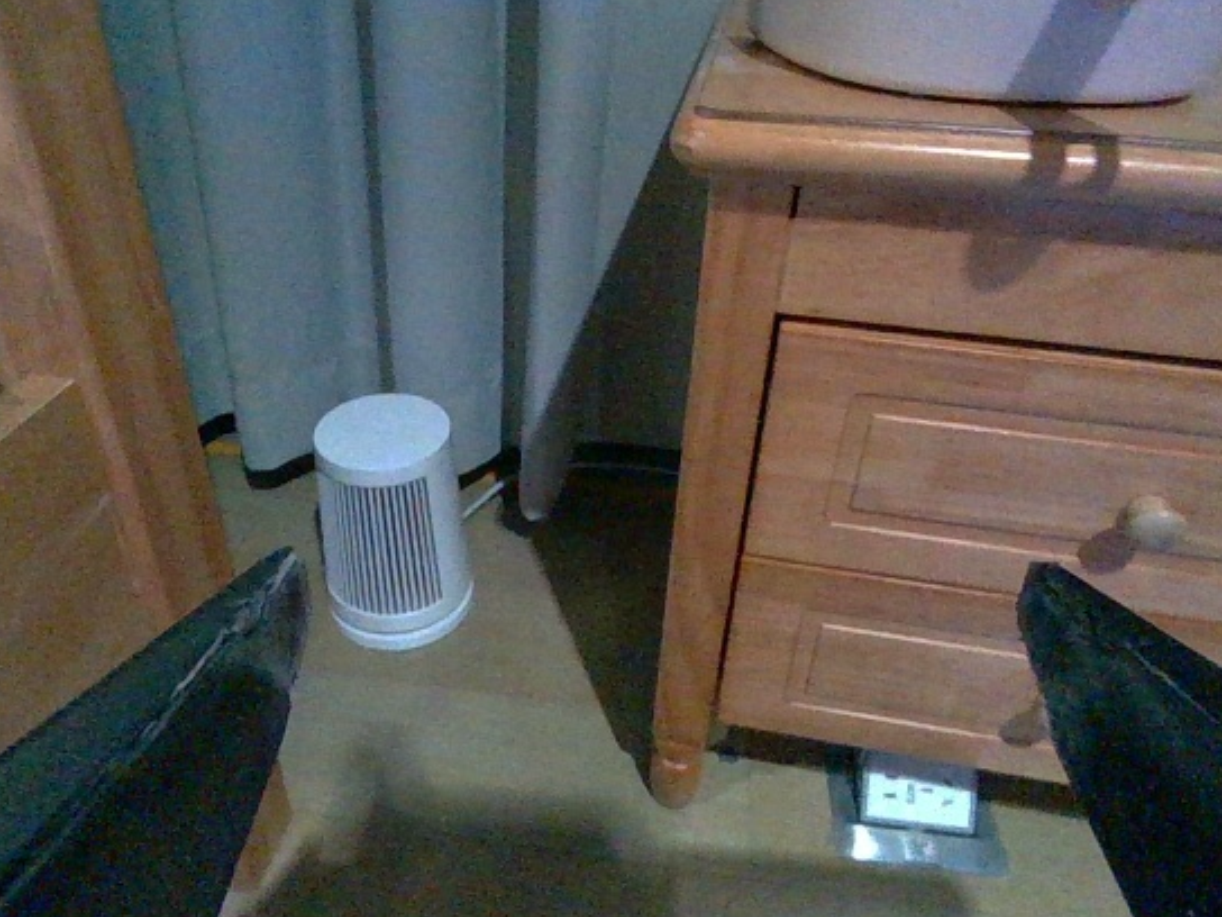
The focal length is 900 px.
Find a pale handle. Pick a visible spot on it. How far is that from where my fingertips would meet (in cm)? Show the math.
Where the fingertips would meet: pixel (661, 588), depth ≈ 10.2 cm
Pale handle: pixel (1155, 527), depth ≈ 40.5 cm
Ahead = object depth - fingertip depth = 40.5 - 10.2 = 30.3 cm
Right of the fingertips ≈ 25.2 cm
Down from the fingertips ≈ 3.7 cm
Straight-line distance = √(ahead² + right² + down²) = √(30.3² + 25.2² + 3.7²) = 39.6 cm
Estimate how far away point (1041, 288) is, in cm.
36.9
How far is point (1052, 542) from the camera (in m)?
0.43
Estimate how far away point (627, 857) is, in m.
0.61
